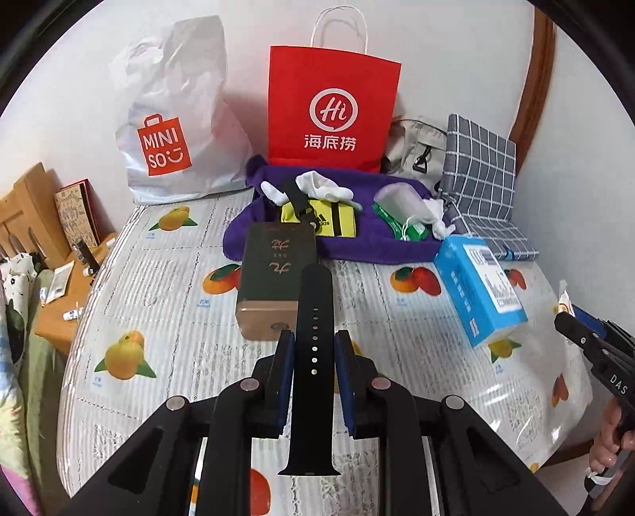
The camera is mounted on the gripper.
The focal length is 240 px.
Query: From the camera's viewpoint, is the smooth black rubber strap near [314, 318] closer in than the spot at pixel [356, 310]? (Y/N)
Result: Y
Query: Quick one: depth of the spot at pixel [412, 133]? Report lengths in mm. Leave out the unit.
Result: 411
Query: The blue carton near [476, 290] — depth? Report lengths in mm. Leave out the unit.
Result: 256
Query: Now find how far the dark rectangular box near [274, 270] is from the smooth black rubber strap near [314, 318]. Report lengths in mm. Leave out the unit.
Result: 111
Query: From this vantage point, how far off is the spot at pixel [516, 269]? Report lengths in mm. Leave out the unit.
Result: 381
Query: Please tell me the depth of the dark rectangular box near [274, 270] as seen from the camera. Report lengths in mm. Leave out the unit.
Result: 233
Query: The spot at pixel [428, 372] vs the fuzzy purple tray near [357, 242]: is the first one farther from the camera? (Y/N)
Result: N
